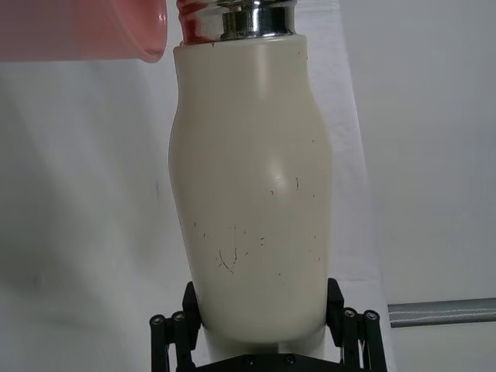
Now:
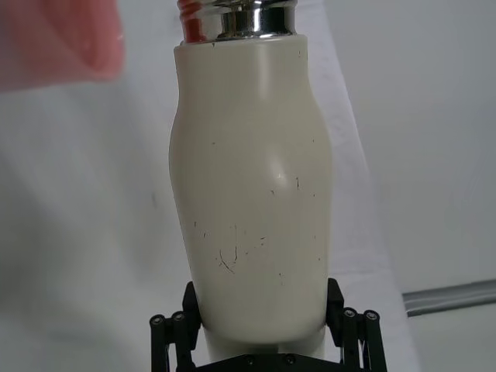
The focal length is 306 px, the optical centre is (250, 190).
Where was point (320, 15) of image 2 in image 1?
[335, 21]
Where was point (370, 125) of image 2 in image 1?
[373, 135]
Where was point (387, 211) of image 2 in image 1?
[382, 221]
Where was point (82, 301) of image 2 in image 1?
[86, 284]
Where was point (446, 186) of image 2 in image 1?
[441, 202]
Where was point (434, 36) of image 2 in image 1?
[443, 54]
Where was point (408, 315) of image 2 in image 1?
[391, 325]
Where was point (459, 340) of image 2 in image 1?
[439, 354]
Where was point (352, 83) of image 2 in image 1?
[360, 92]
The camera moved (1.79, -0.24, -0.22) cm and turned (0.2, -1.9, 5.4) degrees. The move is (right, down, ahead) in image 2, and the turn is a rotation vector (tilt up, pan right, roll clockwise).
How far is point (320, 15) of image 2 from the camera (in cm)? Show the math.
In image 1: (335, 21)
Lens distortion: small
Without the rotation = (335, 21) rotated by (-0.2, 1.9, -5.4) degrees = (329, 13)
Shift in x = 329 - 320 = 9 px, too small to triangulate
Depth by eye ≈ 61.1 cm
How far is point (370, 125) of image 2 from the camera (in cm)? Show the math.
In image 1: (373, 135)
Lens distortion: small
Without the rotation = (373, 135) rotated by (-0.2, 1.9, -5.4) degrees = (379, 123)
Shift in x = 379 - 370 = 9 px, too small to triangulate
Depth by eye ≈ 62.4 cm
